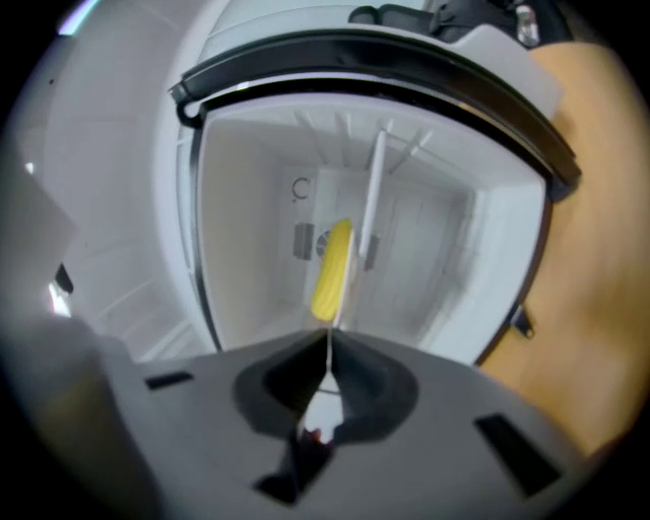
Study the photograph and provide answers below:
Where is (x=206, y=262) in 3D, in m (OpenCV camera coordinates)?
(-0.151, 0.008, 0.163)

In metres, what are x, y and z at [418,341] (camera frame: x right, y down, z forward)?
(0.213, 0.198, 0.297)

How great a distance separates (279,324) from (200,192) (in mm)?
283

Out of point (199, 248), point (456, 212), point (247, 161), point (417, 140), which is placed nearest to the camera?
point (417, 140)

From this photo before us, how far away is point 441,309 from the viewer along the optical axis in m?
0.259

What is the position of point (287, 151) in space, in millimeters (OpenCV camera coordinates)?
(-63, -168, 214)

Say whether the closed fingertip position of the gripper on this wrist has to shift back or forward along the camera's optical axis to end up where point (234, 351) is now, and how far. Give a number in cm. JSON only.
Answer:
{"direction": "back", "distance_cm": 4.4}

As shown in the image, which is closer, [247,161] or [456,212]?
[247,161]

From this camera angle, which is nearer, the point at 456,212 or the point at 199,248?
the point at 199,248

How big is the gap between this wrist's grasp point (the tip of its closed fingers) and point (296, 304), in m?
0.299

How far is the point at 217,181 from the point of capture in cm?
15.1

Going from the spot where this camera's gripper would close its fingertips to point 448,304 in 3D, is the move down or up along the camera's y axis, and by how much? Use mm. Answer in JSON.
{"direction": "down", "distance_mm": 39}

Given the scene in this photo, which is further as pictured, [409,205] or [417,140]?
[409,205]

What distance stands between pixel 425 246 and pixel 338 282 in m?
0.235

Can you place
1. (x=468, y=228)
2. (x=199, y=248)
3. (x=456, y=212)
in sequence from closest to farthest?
(x=199, y=248), (x=468, y=228), (x=456, y=212)

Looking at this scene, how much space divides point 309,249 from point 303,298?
0.133 m

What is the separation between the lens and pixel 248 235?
235mm

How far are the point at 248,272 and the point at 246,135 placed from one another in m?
0.210

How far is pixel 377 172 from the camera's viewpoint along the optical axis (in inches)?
5.47

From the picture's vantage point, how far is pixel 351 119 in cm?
11.2

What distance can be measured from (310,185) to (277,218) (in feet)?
0.331

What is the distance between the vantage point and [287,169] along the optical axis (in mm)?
297

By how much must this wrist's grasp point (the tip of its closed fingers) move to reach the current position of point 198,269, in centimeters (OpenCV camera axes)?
(-16.2, -3.6, 6.0)

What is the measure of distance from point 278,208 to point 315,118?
222 mm

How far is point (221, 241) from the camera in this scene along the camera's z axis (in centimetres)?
18.2

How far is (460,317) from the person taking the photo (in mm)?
204

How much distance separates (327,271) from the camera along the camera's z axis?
0.669 feet
